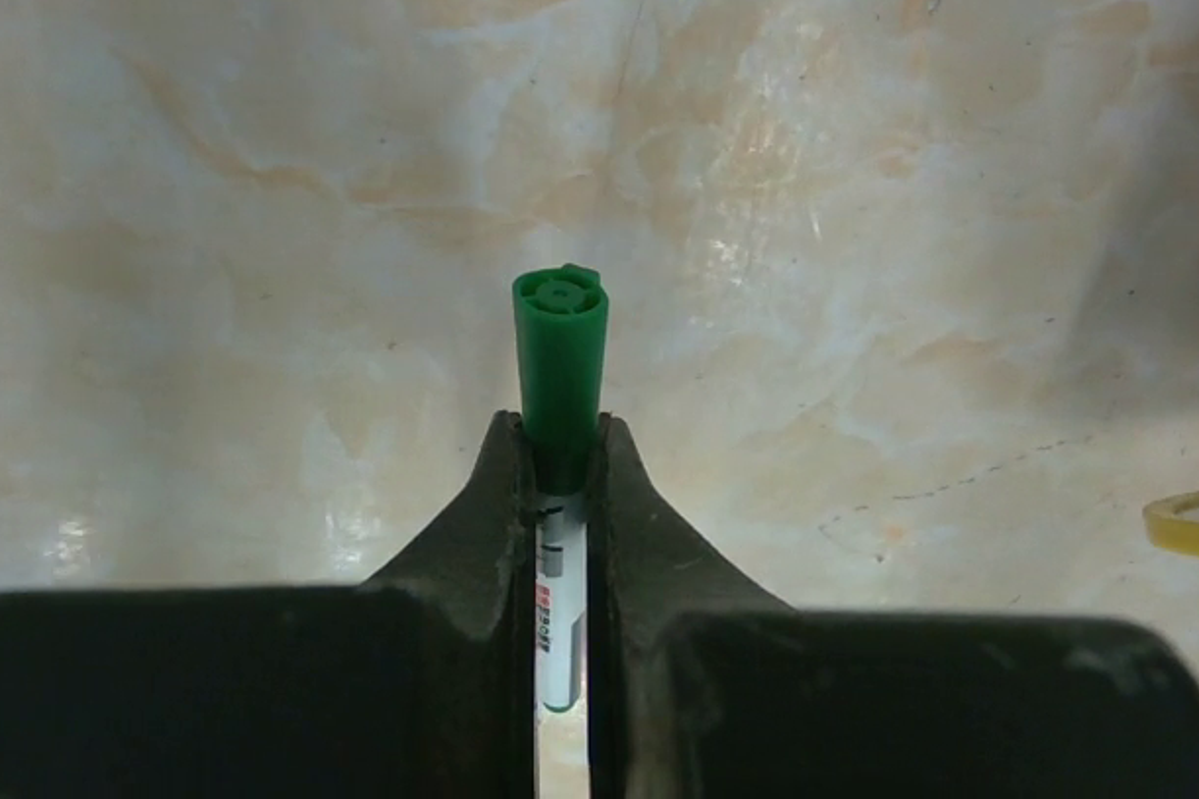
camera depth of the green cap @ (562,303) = 4.7 inches.
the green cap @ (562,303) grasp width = 0.5 inches.
